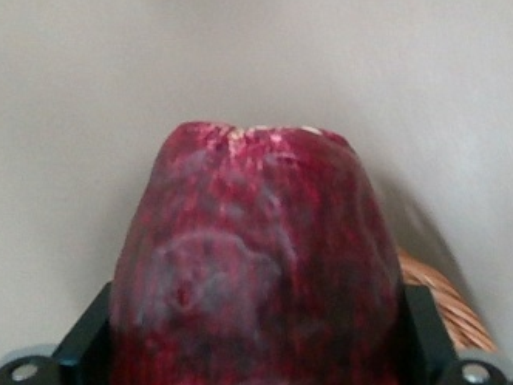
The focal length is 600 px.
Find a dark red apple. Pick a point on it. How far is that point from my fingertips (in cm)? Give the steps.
Where the fingertips would meet: pixel (267, 330), depth ~ 16.4 cm
Dark red apple: pixel (257, 289), depth ~ 11.3 cm
Ahead = object depth - fingertip depth = 11.3 - 16.4 = -5.1 cm
Right of the fingertips ~ 0.1 cm
Down from the fingertips ~ -2.7 cm
Total distance = sqrt(ahead**2 + right**2 + down**2) = sqrt((-5.1)**2 + 0.1**2 + (-2.7)**2) = 5.8 cm
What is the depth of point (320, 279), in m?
0.117
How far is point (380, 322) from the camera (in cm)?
12.7
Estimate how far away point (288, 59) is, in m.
0.336
